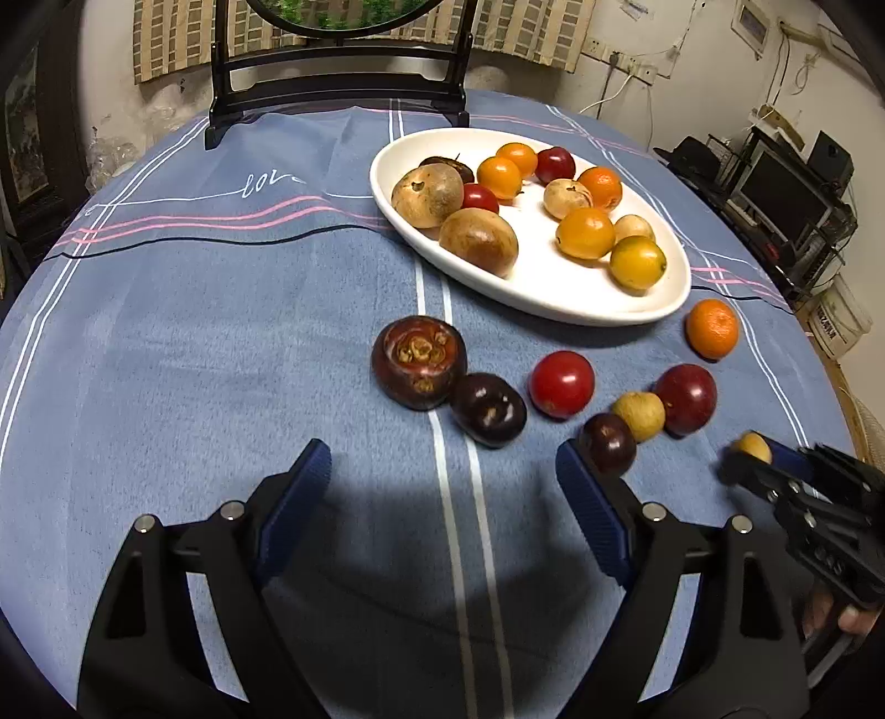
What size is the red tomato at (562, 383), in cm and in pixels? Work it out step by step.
Physical span ≈ 3.1 cm
Edges: (544, 413), (580, 354)
Apparent span = √((580 - 544)² + (413 - 354)²) = 69 px
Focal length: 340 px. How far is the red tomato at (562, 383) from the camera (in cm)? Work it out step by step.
Distance = focal length · physical span / apparent span = 340 · 3.1 / 69 = 15.3 cm
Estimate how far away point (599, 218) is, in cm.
20.1
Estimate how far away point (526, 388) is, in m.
0.160
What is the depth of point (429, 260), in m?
0.175
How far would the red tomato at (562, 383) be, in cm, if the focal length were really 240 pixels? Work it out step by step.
Distance = focal length · physical span / apparent span = 240 · 3.1 / 69 = 10.8 cm
